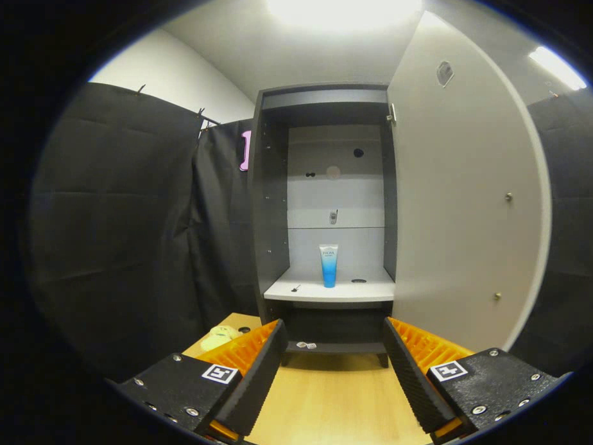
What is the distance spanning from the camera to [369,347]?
1.488ft

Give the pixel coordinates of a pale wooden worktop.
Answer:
(333, 398)

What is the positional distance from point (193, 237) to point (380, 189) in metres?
0.985

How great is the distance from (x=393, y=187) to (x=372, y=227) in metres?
0.224

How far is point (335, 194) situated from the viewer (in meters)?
0.724

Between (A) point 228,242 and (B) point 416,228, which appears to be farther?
(A) point 228,242

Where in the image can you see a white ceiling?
[282,51]

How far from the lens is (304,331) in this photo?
0.575m

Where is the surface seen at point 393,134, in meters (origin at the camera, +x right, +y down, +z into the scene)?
(0.229, -0.260, 0.447)

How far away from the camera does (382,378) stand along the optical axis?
1.359 ft

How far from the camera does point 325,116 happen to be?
617 millimetres

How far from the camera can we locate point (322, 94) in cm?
49.2

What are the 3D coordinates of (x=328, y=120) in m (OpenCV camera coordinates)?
(0.093, -0.414, 0.657)

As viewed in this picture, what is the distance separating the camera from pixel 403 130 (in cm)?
37.4

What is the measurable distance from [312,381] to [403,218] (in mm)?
584

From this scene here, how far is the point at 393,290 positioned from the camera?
1.470ft

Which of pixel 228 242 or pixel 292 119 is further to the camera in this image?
pixel 228 242

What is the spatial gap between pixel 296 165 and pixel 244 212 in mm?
496
